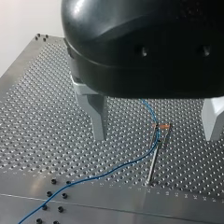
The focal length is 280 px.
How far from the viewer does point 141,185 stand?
0.60 meters

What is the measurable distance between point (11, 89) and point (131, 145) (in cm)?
38.9

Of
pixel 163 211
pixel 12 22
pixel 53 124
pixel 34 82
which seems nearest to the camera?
pixel 163 211

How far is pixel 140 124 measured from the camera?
75.5cm

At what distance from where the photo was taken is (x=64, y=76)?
2.986ft

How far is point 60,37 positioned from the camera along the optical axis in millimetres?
1125

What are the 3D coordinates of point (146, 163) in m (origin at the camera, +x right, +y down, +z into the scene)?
(0.078, 0.120, 0.647)

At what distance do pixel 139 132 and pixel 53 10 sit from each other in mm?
1050

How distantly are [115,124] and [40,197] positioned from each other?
0.892 feet

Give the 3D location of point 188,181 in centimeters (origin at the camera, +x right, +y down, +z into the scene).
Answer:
(16.9, 15.5, 61.5)

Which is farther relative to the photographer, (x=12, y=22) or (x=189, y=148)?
(x=12, y=22)

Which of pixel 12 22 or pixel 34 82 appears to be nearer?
pixel 34 82

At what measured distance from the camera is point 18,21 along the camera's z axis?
5.228 ft

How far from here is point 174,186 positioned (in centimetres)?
60.2

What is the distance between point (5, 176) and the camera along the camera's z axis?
595 millimetres

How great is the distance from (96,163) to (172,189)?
0.18m

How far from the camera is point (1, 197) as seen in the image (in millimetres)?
556

